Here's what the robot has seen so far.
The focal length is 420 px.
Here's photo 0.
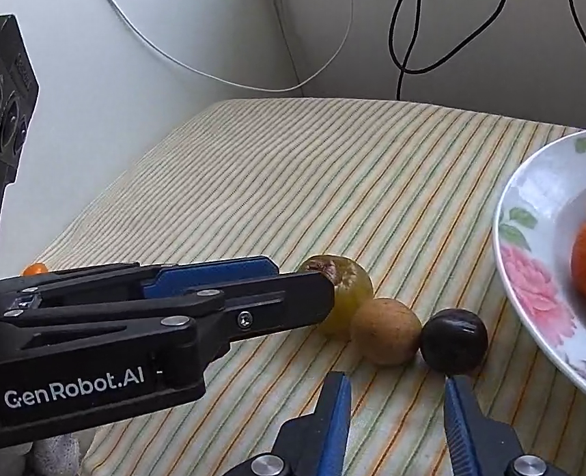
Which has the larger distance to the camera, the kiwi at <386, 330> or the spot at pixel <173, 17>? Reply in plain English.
Measured from the camera, the farther of the kiwi at <386, 330> and the spot at pixel <173, 17> is the spot at pixel <173, 17>.
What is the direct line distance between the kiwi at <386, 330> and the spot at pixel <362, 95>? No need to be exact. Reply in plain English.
The kiwi at <386, 330> and the spot at pixel <362, 95> sit about 410 mm from each other.
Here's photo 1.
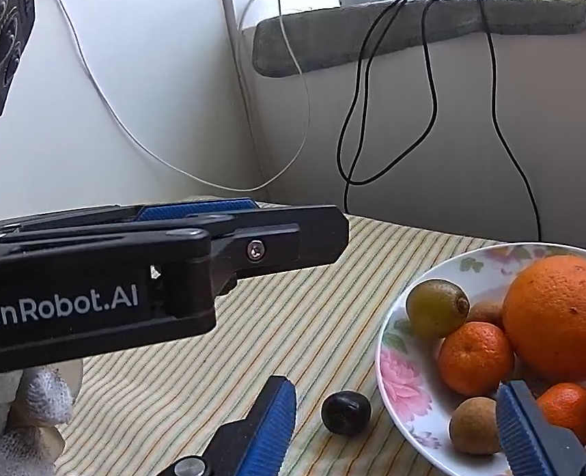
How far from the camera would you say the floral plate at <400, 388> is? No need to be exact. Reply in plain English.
Relative to the camera, the floral plate at <400, 388> sits at a depth of 185 mm.
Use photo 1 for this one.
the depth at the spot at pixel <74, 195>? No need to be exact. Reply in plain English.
The spot at pixel <74, 195> is at a depth of 437 mm.
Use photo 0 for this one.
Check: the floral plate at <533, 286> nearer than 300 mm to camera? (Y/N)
Y
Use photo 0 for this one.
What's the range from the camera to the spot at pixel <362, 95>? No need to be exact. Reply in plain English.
Measured from the camera, the spot at pixel <362, 95> is 495 mm away.
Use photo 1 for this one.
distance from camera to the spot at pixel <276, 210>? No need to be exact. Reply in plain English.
The camera's distance to the spot at pixel <276, 210> comes out to 121 mm.
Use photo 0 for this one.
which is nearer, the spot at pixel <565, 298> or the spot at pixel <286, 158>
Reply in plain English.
When the spot at pixel <565, 298> and the spot at pixel <286, 158> are compared by distance to the camera, the closer is the spot at pixel <565, 298>.
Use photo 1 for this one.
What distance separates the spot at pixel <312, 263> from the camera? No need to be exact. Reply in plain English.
From where the picture was taken, the spot at pixel <312, 263> is about 129 mm away.
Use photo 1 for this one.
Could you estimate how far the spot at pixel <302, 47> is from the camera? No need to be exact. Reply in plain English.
Relative to the camera, the spot at pixel <302, 47> sits at a depth of 496 mm.
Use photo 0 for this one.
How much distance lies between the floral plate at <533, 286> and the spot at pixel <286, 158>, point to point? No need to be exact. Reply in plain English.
The Euclidean distance from the floral plate at <533, 286> to the spot at pixel <286, 158> measures 210 mm.
